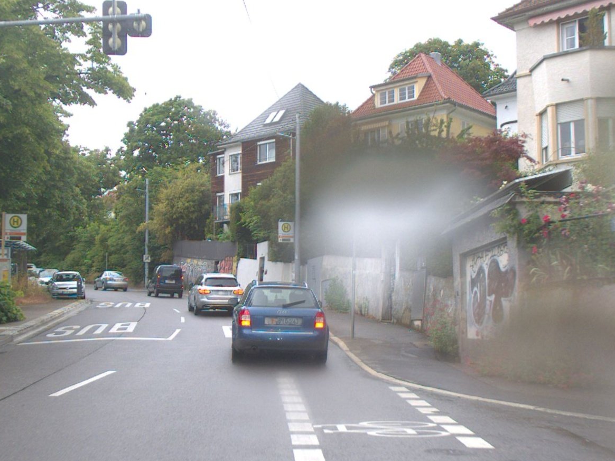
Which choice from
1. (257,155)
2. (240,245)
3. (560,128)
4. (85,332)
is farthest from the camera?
(257,155)

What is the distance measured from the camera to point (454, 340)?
18.3 meters

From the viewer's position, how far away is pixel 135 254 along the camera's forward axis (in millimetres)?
73934

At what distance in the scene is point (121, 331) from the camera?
72.6ft

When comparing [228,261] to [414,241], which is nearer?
[414,241]

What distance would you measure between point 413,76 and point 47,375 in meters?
45.4

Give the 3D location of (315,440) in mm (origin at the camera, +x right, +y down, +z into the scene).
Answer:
(69, 1823, 7722)

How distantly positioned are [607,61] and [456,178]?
8901mm

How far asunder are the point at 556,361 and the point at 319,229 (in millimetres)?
28085

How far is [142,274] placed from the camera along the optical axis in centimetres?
7356

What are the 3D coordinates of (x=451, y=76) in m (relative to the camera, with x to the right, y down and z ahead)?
(9.90, -10.09, 59.19)

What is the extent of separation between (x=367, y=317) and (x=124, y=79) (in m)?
10.7

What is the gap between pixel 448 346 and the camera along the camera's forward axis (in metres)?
18.3

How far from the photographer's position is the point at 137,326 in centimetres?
2418

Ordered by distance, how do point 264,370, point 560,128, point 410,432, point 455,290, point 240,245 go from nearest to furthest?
point 410,432 → point 264,370 → point 455,290 → point 560,128 → point 240,245

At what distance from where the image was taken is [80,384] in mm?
11574

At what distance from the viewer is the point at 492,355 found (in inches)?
520

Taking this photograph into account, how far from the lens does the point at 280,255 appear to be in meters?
43.3

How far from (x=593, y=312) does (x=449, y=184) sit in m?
10.4

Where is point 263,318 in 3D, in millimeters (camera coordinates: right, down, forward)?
(-731, 1409, 14213)

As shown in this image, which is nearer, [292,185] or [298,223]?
[298,223]

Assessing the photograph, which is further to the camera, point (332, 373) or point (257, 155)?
point (257, 155)

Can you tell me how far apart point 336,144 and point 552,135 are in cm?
1297
